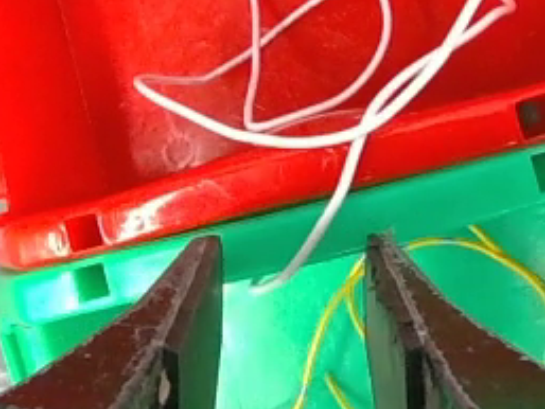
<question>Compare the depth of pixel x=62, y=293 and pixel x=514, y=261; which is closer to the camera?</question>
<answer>pixel x=62, y=293</answer>
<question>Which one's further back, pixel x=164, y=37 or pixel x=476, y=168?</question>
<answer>pixel x=164, y=37</answer>
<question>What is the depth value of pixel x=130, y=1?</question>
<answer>9.2 inches</answer>
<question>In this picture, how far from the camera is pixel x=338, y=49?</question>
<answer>8.7 inches</answer>
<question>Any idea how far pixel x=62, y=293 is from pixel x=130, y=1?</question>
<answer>4.0 inches</answer>
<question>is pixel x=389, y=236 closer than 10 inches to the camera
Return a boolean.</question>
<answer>true</answer>
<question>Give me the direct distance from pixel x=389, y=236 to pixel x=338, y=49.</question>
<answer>3.5 inches</answer>
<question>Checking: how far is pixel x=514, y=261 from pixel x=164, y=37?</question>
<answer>4.5 inches</answer>
